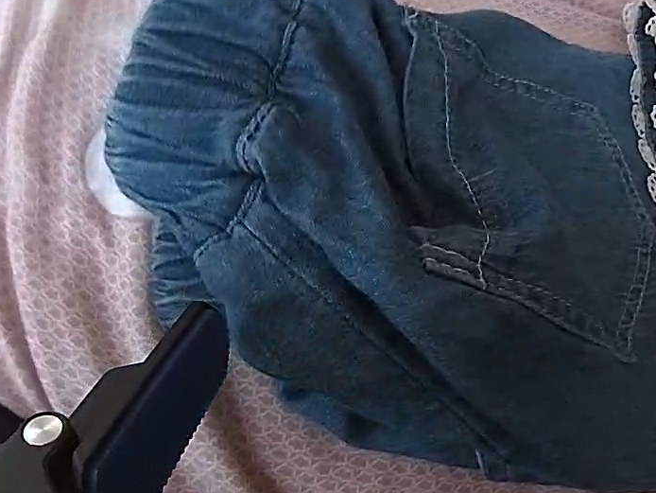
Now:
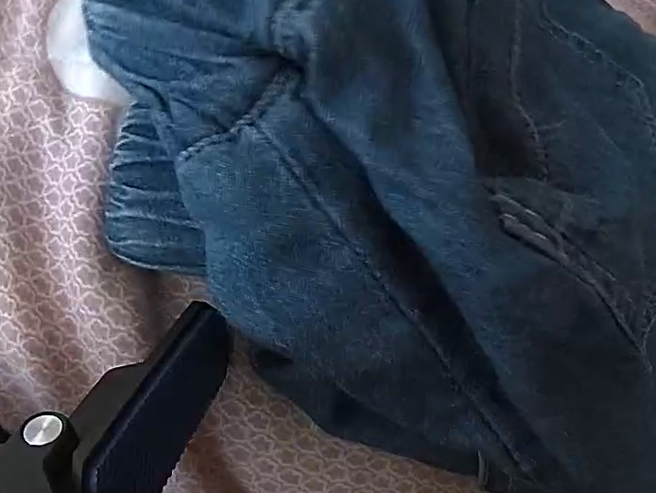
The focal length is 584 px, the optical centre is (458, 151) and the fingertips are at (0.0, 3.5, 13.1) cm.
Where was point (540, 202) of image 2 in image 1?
[461, 243]
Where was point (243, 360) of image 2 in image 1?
[273, 398]
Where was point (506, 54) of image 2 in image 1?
[438, 125]
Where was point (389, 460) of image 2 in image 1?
[409, 463]
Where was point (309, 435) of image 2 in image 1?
[339, 450]
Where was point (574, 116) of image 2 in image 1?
[506, 162]
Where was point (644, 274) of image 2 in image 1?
[592, 281]
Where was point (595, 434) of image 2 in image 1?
[559, 419]
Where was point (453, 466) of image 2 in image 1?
[456, 461]
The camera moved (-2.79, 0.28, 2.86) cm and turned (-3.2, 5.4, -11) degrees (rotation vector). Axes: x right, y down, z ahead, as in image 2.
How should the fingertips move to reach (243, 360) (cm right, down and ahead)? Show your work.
Match in image 1: (273, 398)
Lens distortion: too large to triangulate
Depth ≈ 11.2 cm
Right of the camera ≈ -4.5 cm
Down from the camera ≈ 4.4 cm
Offset = (right, down, depth) − fingertips = (-4.5, 4.4, 11.2) − (0.0, 3.5, 13.1) = (-4.5, 0.9, -1.9) cm
Between the fingers? maybe
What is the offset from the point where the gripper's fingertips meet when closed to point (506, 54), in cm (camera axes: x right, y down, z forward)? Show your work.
Match in image 1: (438, 125)
Lens distortion: small
With the camera's turn undone = (438, 125) rotated by (3.2, -5.4, 11) degrees = (391, 83)
Shift in x = 391 − 506 = -115 px
Pixels from centre = 391 − 458 = -67 px
Depth = (focal length × move right − pixels from centre × move ahead) ÷ shift = (584 × (-2.79) − (-67) × 2.86) ÷ (-115) = (-1629.36 − (-191.62)) ÷ (-115) = -1437.74 ÷ (-115) = 12.5 cm
Right of the camera = (x − centre x) × depth ÷ focal length = (506 − 458) × 12.5 ÷ 584 = 1.0 cm
Down from the camera = (y − centre y) × depth ÷ focal length = (54 − 151) × 12.5 ÷ 584 = -2.1 cm
Offset = (right, down, depth) − fingertips = (1.0, -2.1, 12.5) − (0.0, 3.5, 13.1) = (1.0, -5.6, -0.6) cm
Between the fingers? no
